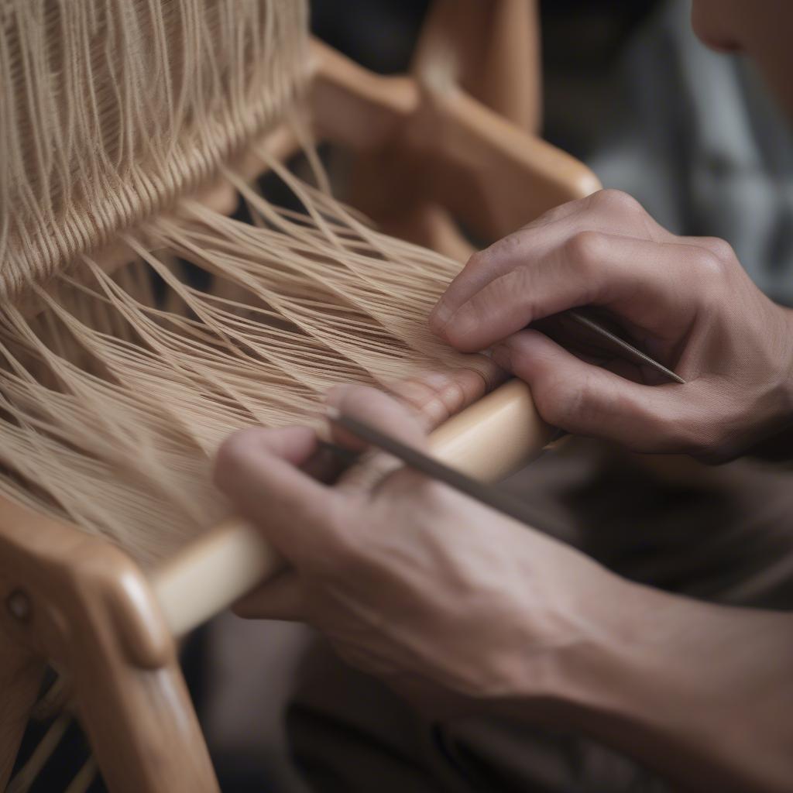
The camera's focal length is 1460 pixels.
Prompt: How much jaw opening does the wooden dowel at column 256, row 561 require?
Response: About 0.03 m.

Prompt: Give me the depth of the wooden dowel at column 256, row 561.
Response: About 0.66 m.

